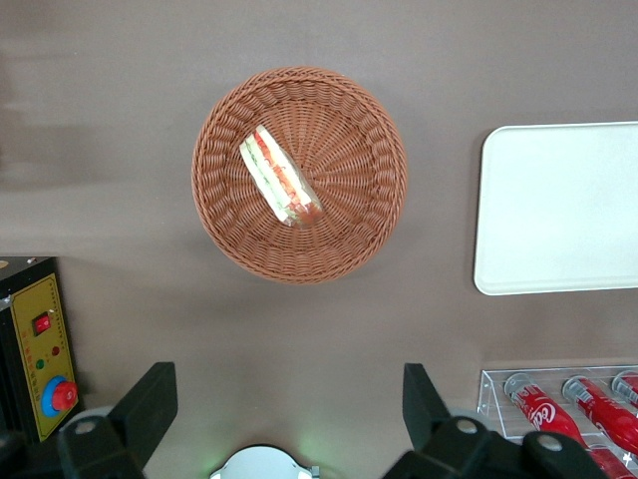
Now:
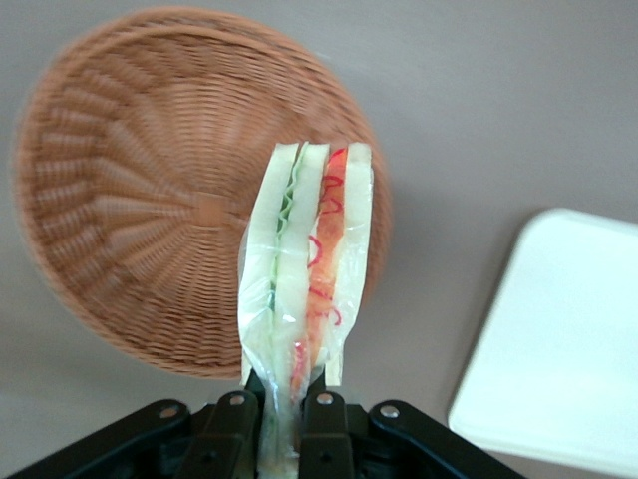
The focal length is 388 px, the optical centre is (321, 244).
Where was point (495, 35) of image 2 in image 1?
[434, 39]
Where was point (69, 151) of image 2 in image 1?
[215, 165]
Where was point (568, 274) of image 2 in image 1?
[519, 164]
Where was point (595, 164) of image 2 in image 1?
[512, 94]
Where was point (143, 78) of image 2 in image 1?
[248, 113]
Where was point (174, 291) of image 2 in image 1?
[285, 238]
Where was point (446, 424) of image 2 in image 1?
[474, 286]
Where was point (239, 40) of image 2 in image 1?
[304, 78]
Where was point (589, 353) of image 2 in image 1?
[549, 212]
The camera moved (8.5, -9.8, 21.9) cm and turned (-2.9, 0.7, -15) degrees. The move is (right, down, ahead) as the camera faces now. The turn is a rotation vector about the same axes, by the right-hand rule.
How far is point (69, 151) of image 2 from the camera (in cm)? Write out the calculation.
Match in image 1: (215, 165)
Lens distortion: small
With the camera's turn undone = (215, 165) rotated by (2.9, -0.7, 15) degrees = (236, 118)
Disparity in x = 236 - 69 = 167 px
Pixels from centre = 236 - 321 = -85 px
Depth = (focal length * move right - pixels from centre * move ahead) / disparity = (388 * 8.5 - (-85) * 21.9) / 167 = (3298 - (-1861.5)) / 167 = 5159.5 / 167 = 30.9 cm
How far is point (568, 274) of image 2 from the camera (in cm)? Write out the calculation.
Match in image 1: (519, 164)
Lens distortion: small
With the camera's turn undone = (519, 164) rotated by (2.9, -0.7, 15) degrees = (531, 198)
Disparity in y = 198 - 274 = -76 px
Pixels from centre = 198 - 244 = -46 px
Depth = (focal length * move down - pixels from centre * move ahead) / disparity = (388 * (-9.8) - (-46) * 21.9) / (-76) = (-3802.4 - (-1007.4)) / (-76) = -2795 / (-76) = 36.8 cm
